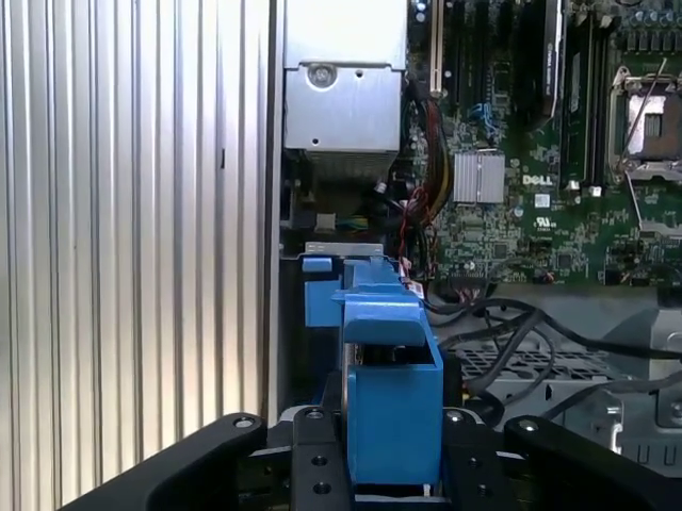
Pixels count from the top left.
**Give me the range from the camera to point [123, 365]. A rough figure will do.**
16 inches

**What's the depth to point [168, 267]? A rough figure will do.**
16 inches

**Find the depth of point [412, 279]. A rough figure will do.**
13 inches

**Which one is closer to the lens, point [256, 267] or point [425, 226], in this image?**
point [425, 226]

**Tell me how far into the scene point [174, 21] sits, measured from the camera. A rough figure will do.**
15 inches

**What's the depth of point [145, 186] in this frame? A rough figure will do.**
15 inches

